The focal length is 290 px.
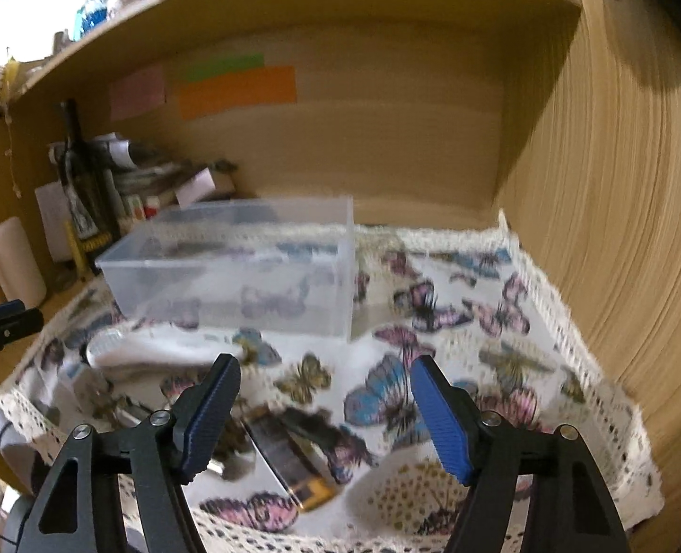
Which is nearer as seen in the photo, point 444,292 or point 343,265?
point 343,265

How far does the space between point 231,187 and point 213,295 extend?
274 millimetres

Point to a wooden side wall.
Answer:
(615, 210)

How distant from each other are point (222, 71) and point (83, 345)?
43.3 cm

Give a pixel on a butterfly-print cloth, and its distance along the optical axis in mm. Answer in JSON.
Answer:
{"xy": [450, 305], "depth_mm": 283}

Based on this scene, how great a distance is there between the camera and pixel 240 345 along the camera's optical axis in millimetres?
228

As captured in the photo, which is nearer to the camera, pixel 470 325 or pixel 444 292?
pixel 470 325

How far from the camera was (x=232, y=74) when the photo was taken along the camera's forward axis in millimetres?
355

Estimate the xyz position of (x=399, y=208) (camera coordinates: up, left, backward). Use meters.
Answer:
(0.109, -0.095, -0.456)

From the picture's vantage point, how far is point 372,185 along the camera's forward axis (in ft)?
1.448

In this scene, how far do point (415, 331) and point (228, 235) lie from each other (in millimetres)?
294

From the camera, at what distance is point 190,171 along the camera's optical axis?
0.380m

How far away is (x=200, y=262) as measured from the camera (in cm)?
21.3

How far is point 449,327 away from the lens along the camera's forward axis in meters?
0.257

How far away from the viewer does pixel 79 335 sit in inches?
8.90

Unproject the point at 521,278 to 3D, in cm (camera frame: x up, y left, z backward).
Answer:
(0.0, -22.2, -30.9)

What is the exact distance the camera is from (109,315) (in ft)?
0.852

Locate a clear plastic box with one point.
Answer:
(236,267)

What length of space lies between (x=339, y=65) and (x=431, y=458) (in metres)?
0.461

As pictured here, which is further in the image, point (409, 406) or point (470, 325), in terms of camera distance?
point (470, 325)
